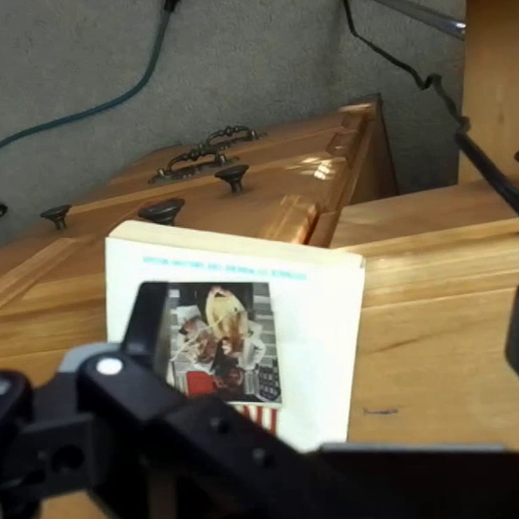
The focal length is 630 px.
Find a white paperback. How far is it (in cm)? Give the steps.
Location: (317, 328)
Endpoints: (106, 319), (355, 354)
Apparent size = sqrt((355 - 106)^2 + (354 - 319)^2) = 251 px
Real size: about 10.6 cm
Distance from the camera = focal length * real size / apparent size = 630 * 10.6 / 251 = 26.6 cm
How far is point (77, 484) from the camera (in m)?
0.117
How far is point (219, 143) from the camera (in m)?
0.876
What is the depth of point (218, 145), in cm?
85.9
